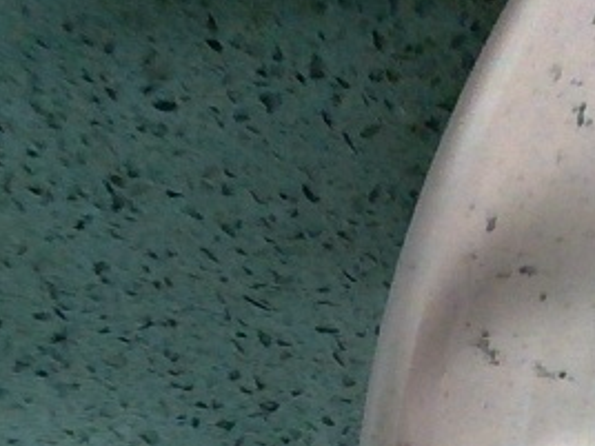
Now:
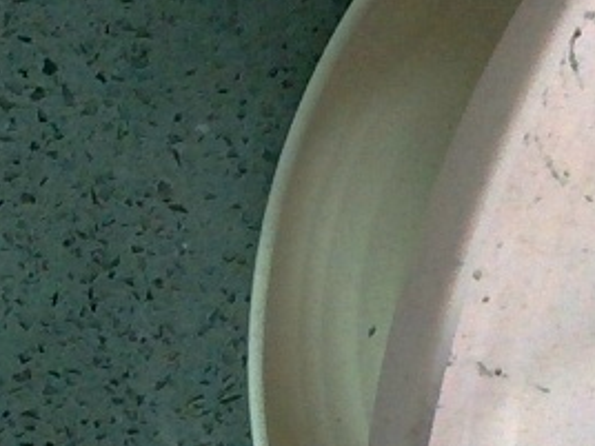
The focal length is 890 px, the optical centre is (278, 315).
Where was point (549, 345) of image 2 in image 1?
moved
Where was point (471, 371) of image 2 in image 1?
moved
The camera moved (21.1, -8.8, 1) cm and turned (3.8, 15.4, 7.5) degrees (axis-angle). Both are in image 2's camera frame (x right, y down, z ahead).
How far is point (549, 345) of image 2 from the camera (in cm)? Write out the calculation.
Match in image 1: it moved, so can't triangulate
Depth ≈ 11.3 cm
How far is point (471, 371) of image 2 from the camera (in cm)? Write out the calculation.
Match in image 1: it moved, so can't triangulate
Depth ≈ 10.8 cm
